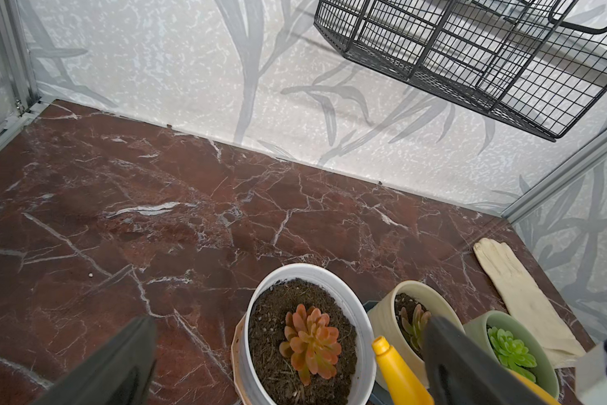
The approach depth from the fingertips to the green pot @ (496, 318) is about 20.2 cm.
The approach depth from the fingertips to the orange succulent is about 10.1 cm.
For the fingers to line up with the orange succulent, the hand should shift 2.3 cm right.
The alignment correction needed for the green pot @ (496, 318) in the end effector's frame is 29.7 cm right and 26.1 cm down.
